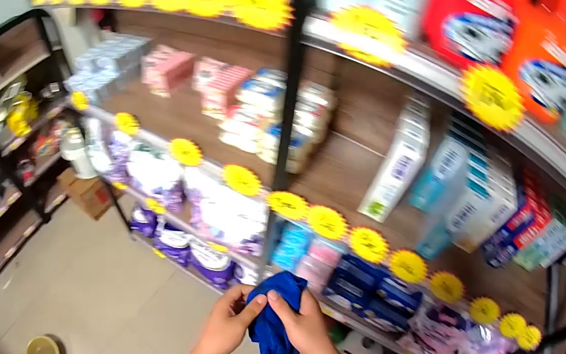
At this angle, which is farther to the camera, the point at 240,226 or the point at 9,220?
the point at 9,220

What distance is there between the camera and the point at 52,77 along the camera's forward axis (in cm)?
133.9

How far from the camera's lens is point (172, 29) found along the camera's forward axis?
911 mm

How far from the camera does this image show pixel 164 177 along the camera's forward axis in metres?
1.046

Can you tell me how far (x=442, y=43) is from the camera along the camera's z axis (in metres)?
0.326

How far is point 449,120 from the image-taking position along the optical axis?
61.6 centimetres

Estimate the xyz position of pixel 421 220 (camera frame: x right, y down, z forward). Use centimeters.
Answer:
(38.2, 11.0, 75.9)

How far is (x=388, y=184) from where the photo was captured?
60.1 cm

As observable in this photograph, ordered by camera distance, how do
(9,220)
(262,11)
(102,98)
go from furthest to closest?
(9,220) > (102,98) > (262,11)

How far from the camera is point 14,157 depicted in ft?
4.256

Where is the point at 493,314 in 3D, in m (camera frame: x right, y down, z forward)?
(0.554, 0.321, 0.569)

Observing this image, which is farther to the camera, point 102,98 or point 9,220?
point 9,220

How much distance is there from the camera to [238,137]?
2.457 feet

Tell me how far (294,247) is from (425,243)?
18.11 inches

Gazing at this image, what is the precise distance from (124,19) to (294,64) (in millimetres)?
891

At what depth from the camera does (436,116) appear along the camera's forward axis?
62.6cm

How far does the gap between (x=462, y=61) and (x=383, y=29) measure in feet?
0.369

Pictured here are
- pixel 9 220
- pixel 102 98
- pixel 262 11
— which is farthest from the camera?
pixel 9 220

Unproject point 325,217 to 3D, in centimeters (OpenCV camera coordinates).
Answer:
(9.7, 8.8, 67.1)

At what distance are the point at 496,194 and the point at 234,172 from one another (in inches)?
23.62

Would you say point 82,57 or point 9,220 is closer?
point 82,57

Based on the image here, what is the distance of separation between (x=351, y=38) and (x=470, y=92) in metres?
0.172

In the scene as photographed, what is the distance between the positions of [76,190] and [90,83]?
111.7 cm
